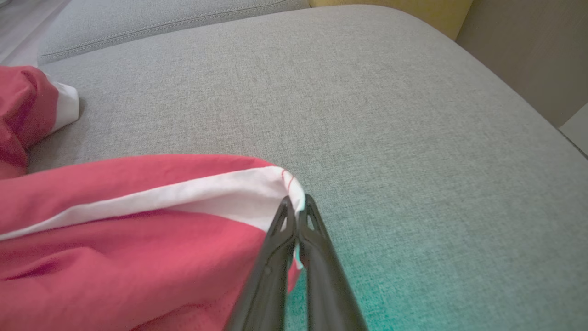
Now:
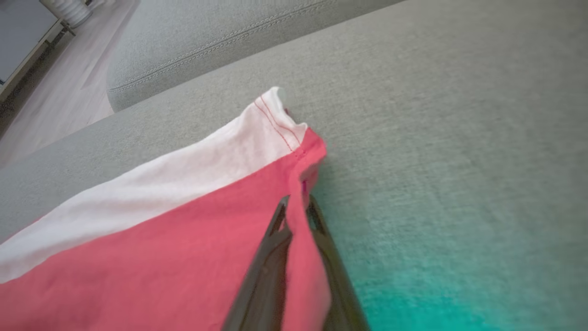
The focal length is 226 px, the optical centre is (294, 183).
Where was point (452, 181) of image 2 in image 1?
[249, 74]
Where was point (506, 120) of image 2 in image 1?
[281, 56]
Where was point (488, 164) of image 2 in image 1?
[266, 69]
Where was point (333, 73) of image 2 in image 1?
[212, 38]
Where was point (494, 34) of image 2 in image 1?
[296, 28]
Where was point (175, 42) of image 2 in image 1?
[110, 24]
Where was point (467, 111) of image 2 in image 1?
[266, 53]
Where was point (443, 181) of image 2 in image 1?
[245, 74]
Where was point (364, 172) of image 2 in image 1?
[212, 72]
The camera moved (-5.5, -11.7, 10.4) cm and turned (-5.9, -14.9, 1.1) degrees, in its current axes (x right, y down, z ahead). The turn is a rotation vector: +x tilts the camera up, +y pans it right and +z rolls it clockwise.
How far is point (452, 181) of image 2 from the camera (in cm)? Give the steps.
In image 1: (249, 74)
Lens distortion: small
With the camera's turn undone = (249, 74) rotated by (5.9, 14.9, -1.1) degrees = (305, 46)
Disparity in x = 305 - 452 = -147 px
Pixels from centre = 305 - 294 = 11 px
Depth = (focal length * move right - pixels from centre * move ahead) / disparity = (226 * (-5.5) - 11 * 10.4) / (-147) = (-1243 - 114.4) / (-147) = -1357.4 / (-147) = 9.2 cm
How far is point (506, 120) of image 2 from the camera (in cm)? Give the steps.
In image 1: (281, 56)
Lens distortion: too large to triangulate
Depth ~ 9.7 cm
